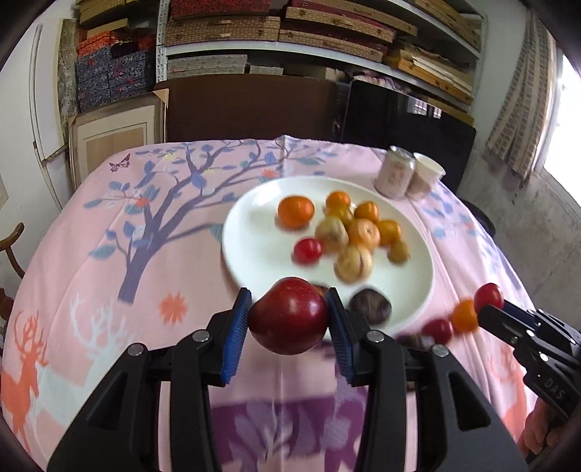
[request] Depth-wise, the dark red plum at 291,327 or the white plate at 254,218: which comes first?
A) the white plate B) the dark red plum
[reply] B
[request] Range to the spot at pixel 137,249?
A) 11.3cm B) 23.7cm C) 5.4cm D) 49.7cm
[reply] B
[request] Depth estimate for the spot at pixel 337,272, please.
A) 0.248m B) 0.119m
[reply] A
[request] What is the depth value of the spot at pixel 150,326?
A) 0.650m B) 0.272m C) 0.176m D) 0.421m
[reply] C
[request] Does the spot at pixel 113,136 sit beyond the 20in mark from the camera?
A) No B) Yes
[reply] B
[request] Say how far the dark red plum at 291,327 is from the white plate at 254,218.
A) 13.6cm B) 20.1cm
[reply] B
